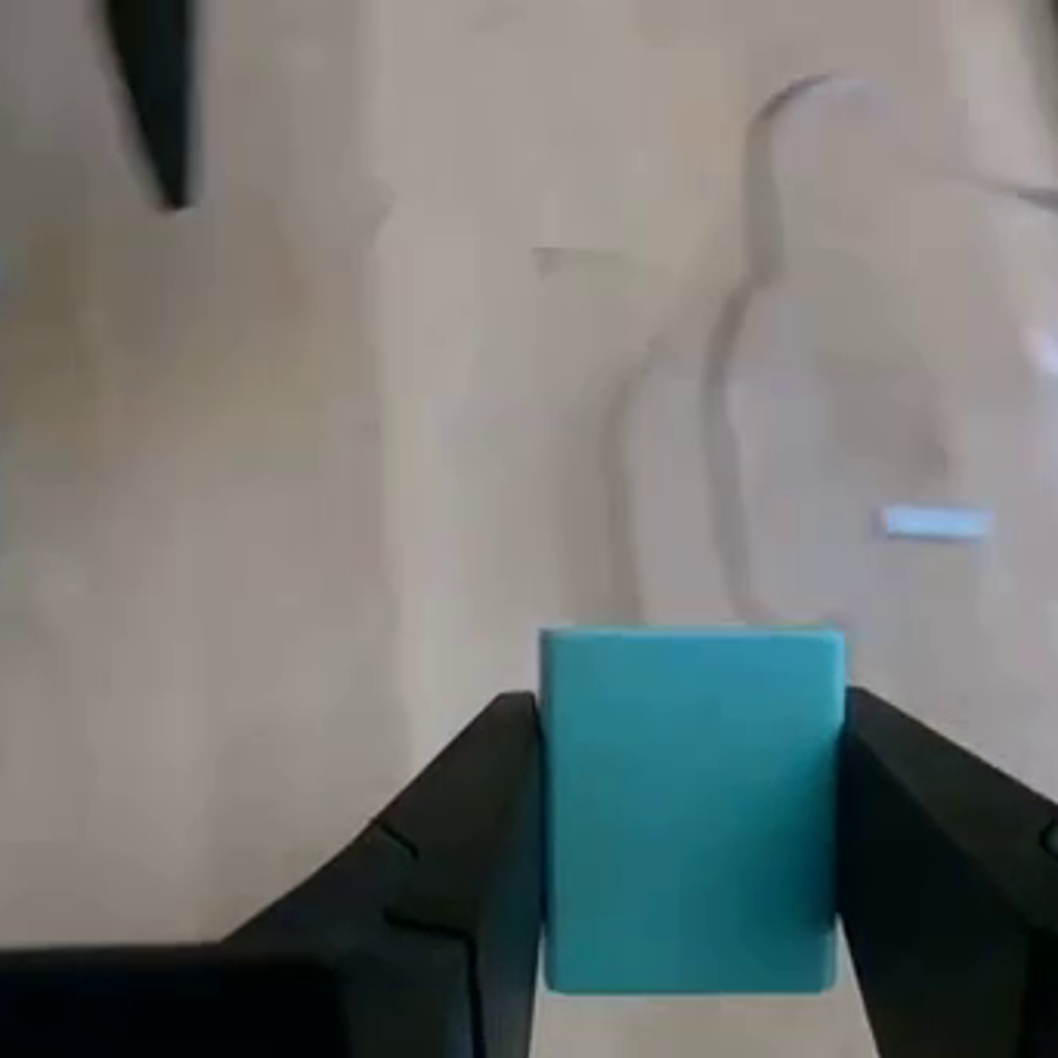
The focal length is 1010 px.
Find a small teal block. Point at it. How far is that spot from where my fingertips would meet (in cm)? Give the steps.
Where the fingertips would meet: pixel (679, 736), depth: about 10.9 cm
Small teal block: pixel (691, 713), depth: about 9.3 cm
Ahead = object depth - fingertip depth = 9.3 - 10.9 = -1.6 cm
Right of the fingertips: about 0.0 cm
Down from the fingertips: about -0.5 cm
Total distance = sqrt(ahead^2 + right^2 + down^2) = sqrt((-1.6)^2 + 0.0^2 + (-0.5)^2) = 1.7 cm
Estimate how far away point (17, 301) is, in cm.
24.6
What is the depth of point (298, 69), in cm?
29.3
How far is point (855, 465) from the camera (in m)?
0.32
